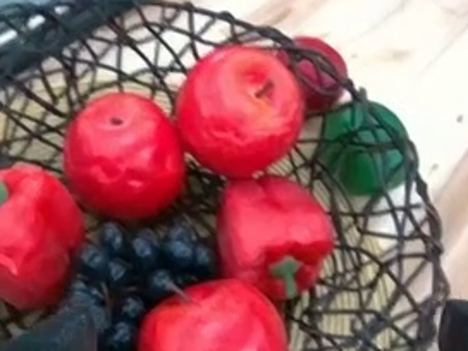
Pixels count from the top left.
With left and right reversed by mistake, which of the small red fruit at x=121, y=150 or the red apple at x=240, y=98 would be picked as 'the one on the left'?
the red apple
Suppose the planner mirrors the frame horizontally. Which side, right or left, holds the small red fruit at x=121, y=150?
right
To slide the red pepper at x=2, y=227 toward the red apple, which way do I push it, left or right, from the camera's view?
right
